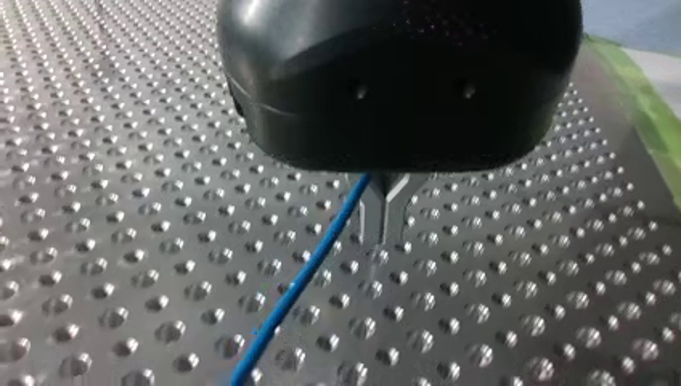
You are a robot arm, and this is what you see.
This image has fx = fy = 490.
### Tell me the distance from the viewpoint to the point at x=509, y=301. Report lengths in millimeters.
The camera is 188 mm from the point at x=509, y=301.

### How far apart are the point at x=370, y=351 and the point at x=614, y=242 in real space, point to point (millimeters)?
Around 141 mm.

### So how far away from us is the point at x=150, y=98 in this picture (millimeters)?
Approximately 306 mm.

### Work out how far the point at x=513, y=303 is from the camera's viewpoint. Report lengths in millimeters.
I'd say 188 mm.

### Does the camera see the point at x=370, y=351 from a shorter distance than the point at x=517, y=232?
Yes.

